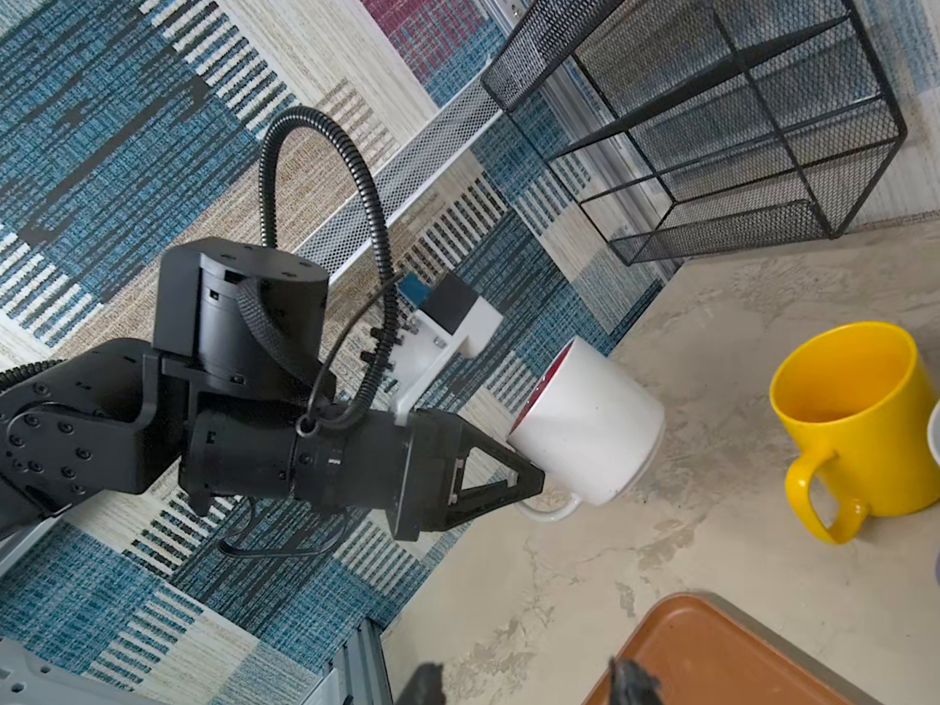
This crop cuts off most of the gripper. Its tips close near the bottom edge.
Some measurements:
[request] How far does the hand need to go straight ahead to be even with the yellow mug at pixel x=852, y=396? Answer in a sentence.
[reply] The along-axis distance from the fingertips to the yellow mug at pixel x=852, y=396 works out to 0.243m.
[request] What lateral offset do the fingertips have to make up to be aligned with the yellow mug at pixel x=852, y=396? Answer in a sentence.
[reply] Lining my fingers up with the yellow mug at pixel x=852, y=396 takes a sideways move of 0.227m right.
